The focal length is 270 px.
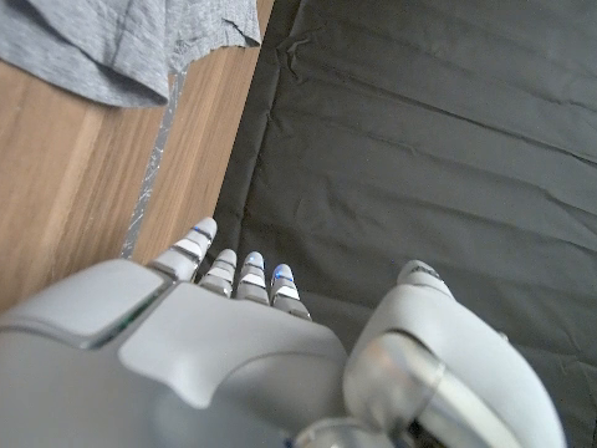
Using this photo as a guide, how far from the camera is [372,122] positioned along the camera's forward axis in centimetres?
53.5

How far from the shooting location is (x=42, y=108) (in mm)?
105

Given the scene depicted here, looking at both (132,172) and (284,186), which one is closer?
(132,172)

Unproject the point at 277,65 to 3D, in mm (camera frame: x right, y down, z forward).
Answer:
(-40, -276, 525)

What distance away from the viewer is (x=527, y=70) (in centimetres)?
58.7

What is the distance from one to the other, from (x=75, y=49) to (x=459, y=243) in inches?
23.23

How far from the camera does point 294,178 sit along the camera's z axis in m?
0.506

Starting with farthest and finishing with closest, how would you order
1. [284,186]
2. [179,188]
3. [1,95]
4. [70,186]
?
[284,186] > [179,188] > [70,186] > [1,95]

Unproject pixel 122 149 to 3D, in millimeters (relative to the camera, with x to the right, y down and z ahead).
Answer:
(-108, -42, 164)

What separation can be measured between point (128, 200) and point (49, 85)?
0.304ft

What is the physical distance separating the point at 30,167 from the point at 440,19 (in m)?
0.703

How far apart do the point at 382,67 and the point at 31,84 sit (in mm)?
568

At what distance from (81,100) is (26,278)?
7.9cm

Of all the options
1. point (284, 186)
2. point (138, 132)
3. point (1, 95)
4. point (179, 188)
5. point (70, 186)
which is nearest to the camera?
point (1, 95)

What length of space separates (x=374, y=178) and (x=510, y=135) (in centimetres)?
28.8

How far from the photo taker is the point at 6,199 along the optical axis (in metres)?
0.099

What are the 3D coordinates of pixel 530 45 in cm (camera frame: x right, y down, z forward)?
(46.4, -33.1, 59.3)

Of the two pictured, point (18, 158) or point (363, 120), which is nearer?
point (18, 158)

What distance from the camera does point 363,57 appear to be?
0.546 metres

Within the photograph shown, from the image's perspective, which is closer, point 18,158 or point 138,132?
point 18,158

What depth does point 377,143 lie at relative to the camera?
532 millimetres

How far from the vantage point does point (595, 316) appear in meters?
0.564

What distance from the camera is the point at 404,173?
1.752ft
